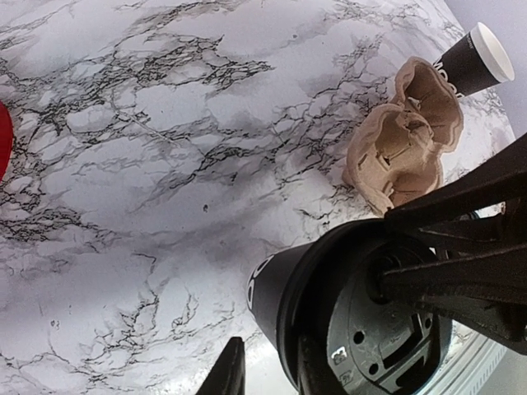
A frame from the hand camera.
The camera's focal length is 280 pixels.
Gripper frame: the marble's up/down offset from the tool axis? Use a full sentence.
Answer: The end-effector-frame vertical offset from the gripper line to the marble comes out to 54 millimeters up.
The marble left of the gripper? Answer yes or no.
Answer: yes
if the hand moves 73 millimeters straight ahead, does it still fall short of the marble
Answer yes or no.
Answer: yes
